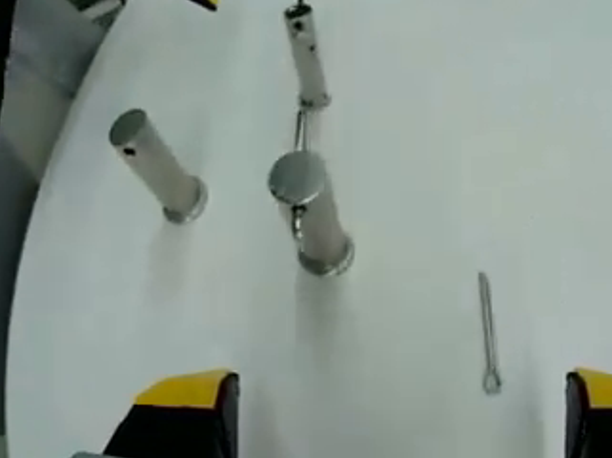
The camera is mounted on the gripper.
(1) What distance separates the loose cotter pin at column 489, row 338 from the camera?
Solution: 15.4 cm
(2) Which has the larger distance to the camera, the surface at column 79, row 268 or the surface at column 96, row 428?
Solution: The surface at column 79, row 268
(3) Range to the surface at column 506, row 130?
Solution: 19.3 cm
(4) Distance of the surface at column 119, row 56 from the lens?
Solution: 28.9 cm
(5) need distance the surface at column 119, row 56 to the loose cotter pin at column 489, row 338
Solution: 32.9 cm
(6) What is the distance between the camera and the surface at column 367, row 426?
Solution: 15.0 cm
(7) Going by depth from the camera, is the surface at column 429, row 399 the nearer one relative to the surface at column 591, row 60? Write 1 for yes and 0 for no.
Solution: 1
